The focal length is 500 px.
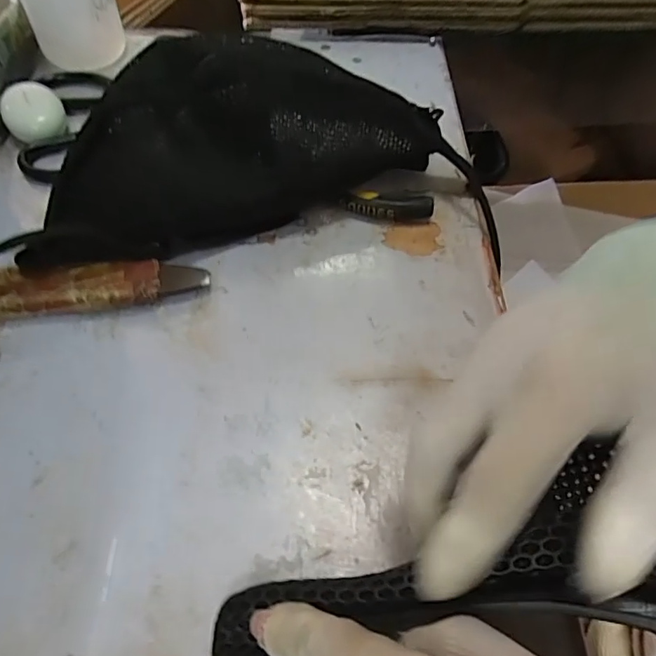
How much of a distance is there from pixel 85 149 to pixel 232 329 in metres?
0.16

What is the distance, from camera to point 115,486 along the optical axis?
0.854 feet

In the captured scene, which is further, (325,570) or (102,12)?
(102,12)

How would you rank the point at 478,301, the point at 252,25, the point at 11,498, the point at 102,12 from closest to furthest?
the point at 11,498, the point at 478,301, the point at 102,12, the point at 252,25

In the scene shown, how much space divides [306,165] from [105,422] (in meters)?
0.23

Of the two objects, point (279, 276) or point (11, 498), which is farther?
point (279, 276)

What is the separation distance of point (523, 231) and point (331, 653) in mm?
841

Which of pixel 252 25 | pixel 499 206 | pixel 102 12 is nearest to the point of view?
pixel 102 12

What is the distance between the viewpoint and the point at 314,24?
535mm

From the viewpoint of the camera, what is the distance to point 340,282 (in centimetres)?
34.6

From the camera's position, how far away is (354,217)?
384mm

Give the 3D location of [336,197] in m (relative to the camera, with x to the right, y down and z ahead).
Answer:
(0.006, -0.095, 0.374)

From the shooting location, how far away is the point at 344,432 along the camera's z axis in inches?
11.11

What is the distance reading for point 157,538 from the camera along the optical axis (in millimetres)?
246

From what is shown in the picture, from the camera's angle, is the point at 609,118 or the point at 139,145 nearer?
the point at 139,145

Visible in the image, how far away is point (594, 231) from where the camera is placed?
899 mm

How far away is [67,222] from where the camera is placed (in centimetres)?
33.0

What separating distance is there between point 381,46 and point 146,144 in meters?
0.30

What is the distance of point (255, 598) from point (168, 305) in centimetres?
19.4

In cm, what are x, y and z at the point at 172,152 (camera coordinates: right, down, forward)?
(-10.9, -12.2, 35.5)

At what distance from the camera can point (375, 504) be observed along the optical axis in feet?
0.85

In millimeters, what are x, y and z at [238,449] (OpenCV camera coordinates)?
(-50, 68, 275)

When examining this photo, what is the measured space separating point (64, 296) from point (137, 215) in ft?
0.27
